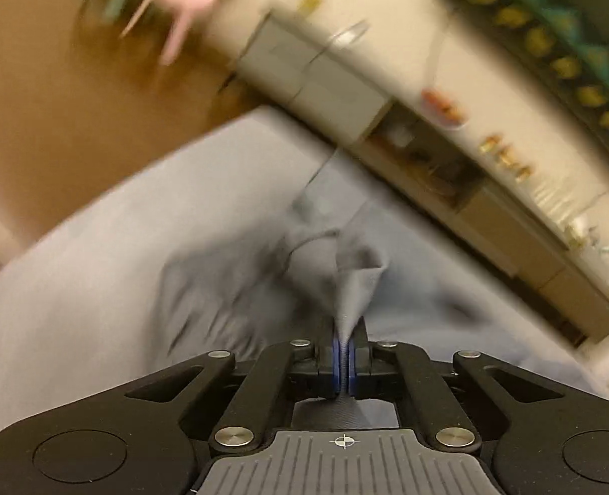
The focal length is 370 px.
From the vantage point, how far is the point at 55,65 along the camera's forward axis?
119.1 centimetres

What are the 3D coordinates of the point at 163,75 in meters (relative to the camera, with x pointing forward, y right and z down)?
(1.541, -0.682, -0.799)

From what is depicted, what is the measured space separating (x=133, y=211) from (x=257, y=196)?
155 millimetres

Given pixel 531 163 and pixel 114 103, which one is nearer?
pixel 114 103

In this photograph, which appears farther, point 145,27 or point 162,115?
point 145,27

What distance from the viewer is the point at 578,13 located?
109.2 centimetres

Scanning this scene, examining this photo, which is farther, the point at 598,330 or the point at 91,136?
the point at 598,330

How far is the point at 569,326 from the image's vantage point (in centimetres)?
168.7

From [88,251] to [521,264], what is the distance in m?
1.714

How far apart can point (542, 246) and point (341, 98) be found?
1118 millimetres

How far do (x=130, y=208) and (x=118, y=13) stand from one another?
2207 mm

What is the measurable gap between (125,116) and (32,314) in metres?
1.241

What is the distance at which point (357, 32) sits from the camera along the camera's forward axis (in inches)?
63.89

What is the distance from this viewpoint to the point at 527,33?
1261mm

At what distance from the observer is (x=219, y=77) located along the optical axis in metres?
1.789

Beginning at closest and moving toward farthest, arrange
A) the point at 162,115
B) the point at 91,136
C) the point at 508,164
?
1. the point at 91,136
2. the point at 162,115
3. the point at 508,164

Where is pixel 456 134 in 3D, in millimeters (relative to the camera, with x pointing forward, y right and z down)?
(1486, 653, -496)

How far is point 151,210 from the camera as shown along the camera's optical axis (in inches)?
13.11

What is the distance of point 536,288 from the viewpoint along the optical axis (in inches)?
61.09

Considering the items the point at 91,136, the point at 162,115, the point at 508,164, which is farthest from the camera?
the point at 508,164

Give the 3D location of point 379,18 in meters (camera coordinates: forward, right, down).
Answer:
(1.577, 0.342, -1.138)

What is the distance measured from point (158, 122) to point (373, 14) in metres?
1.149

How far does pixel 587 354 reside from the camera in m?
1.680
